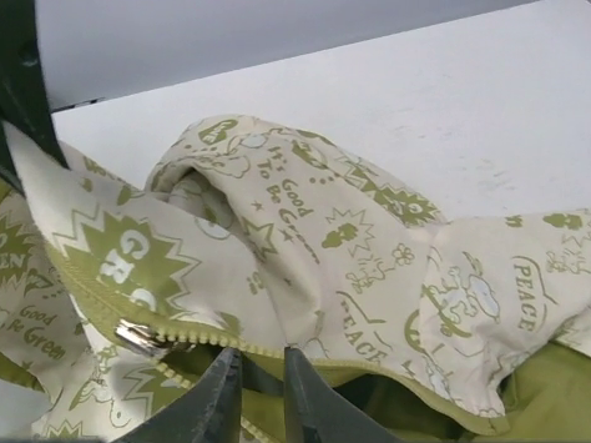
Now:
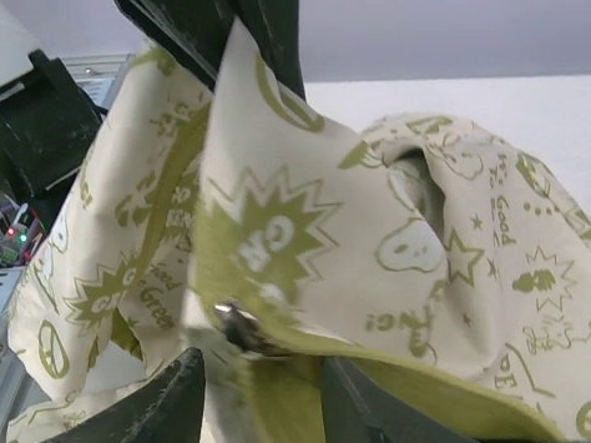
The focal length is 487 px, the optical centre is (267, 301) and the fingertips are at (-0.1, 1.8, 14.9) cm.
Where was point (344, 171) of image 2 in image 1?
[123, 205]
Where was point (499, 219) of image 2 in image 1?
[289, 197]
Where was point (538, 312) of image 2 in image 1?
[352, 258]
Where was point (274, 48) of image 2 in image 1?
[37, 137]
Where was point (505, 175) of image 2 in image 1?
[284, 161]
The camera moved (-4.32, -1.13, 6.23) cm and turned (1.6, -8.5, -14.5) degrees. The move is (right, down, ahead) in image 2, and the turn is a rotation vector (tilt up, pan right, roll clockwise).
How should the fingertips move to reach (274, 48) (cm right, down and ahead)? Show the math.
Same point in image 1: (37, 137)
Lens distortion: small
Without the rotation = (37, 137) rotated by (-1.6, 8.5, 14.5) degrees = (164, 119)
Parallax in x = 164 − 274 = -110 px
Pixels from centre = 164 − 267 = -103 px
Depth = (focal length × move right − pixels from centre × move ahead) ÷ parallax = (487 × (-4.32) − (-103) × 6.23) ÷ (-110) = (-2103.84 − (-641.69)) ÷ (-110) = -1462.15 ÷ (-110) = 13.3 cm
Right of the camera = (x − centre x) × depth ÷ focal length = (274 − 267) × 13.3 ÷ 487 = 0.2 cm
Down from the camera = (y − centre y) × depth ÷ focal length = (48 − 301) × 13.3 ÷ 487 = -6.9 cm
Offset = (right, down, depth) − fingertips = (0.2, -6.9, 13.3) − (-0.1, 1.8, 14.9) = (0.3, -8.7, -1.6) cm
Between the fingers? no
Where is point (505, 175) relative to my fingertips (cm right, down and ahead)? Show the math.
Same point in image 1: (284, 161)
Lens distortion: small
Without the rotation = (284, 161) rotated by (-1.6, 8.5, 14.5) degrees = (390, 191)
Parallax in x = 390 − 505 = -115 px
Pixels from centre = 390 − 267 = 123 px
Depth = (focal length × move right − pixels from centre × move ahead) ÷ parallax = (487 × (-4.32) − 123 × 6.23) ÷ (-115) = (-2103.84 − 766.29) ÷ (-115) = -2870.13 ÷ (-115) = 25.0 cm
Right of the camera ≈ 12.4 cm
Down from the camera ≈ -6.6 cm
Offset = (right, down, depth) − fingertips = (12.4, -6.6, 25.0) − (-0.1, 1.8, 14.9) = (12.5, -8.4, 10.1) cm
Between the fingers? no
